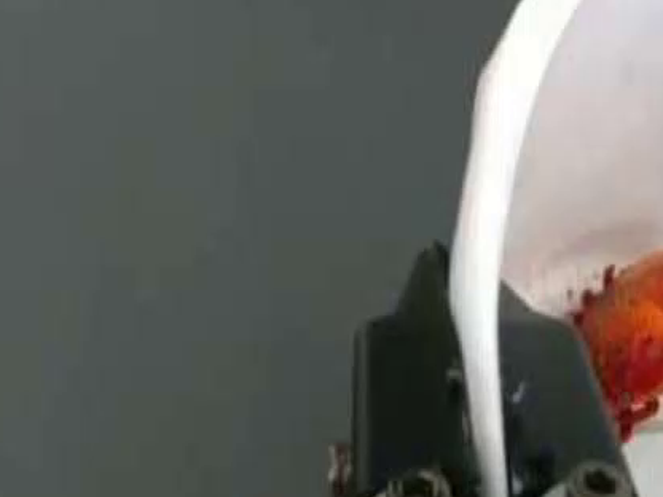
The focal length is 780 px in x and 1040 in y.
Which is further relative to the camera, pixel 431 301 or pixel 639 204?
pixel 639 204

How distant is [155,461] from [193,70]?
152 mm

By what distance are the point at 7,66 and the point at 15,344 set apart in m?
0.11

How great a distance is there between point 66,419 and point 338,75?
0.18 meters

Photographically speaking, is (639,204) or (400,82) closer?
(639,204)

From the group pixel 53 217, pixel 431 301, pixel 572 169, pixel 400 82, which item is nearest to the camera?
pixel 431 301

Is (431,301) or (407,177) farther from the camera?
(407,177)

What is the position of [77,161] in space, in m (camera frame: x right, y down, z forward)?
(-0.102, -0.026, 0.324)

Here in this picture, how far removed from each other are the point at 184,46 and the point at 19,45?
7.0 cm

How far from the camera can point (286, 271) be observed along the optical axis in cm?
31.6

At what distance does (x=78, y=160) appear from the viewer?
0.32 m

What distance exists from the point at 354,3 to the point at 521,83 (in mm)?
291

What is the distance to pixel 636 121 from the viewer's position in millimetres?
198

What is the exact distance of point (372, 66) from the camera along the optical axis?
0.39m

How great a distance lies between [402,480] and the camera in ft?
0.32

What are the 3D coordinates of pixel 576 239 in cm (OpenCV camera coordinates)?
(6.8, -0.2, 21.1)

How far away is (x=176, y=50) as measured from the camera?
36.9 centimetres

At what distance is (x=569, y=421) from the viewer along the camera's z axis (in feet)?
0.36

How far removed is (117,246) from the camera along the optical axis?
12.05 inches

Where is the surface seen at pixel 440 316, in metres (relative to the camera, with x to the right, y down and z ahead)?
(0.018, 0.008, 0.126)

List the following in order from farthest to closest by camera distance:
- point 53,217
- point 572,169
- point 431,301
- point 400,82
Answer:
point 400,82
point 53,217
point 572,169
point 431,301

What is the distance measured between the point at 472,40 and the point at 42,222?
230 mm

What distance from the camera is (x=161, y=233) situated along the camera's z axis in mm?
314
